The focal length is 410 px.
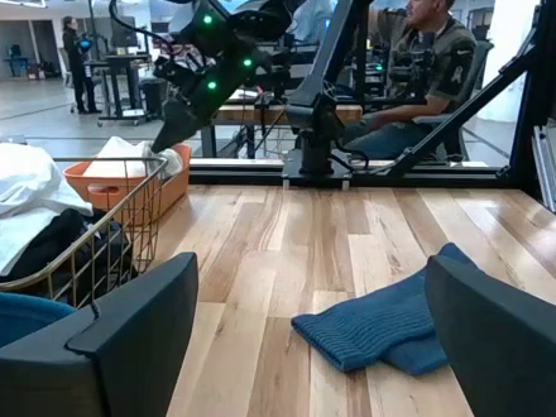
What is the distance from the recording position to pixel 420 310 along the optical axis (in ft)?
1.255

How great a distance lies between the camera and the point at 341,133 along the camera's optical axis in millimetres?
754

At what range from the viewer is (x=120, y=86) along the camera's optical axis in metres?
4.605

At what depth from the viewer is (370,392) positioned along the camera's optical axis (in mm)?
312

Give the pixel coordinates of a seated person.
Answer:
(447,44)

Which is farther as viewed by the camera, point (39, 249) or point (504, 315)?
point (39, 249)

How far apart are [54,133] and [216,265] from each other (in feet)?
13.324

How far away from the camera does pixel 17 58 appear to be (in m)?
4.573

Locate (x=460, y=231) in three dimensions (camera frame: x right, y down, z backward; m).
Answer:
(0.256, 0.033, -0.572)

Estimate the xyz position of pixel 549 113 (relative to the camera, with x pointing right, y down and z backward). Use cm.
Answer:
(45.5, -16.0, -68.4)

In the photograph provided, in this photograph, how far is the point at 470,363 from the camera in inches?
3.39

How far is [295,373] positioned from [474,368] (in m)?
0.267

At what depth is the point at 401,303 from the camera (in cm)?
39.4

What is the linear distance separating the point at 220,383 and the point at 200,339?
0.058 meters

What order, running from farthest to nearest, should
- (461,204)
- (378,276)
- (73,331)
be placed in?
1. (461,204)
2. (378,276)
3. (73,331)

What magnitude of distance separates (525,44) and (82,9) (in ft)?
16.265

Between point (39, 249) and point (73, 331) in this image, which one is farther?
point (39, 249)

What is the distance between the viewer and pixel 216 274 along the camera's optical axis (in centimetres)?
47.8
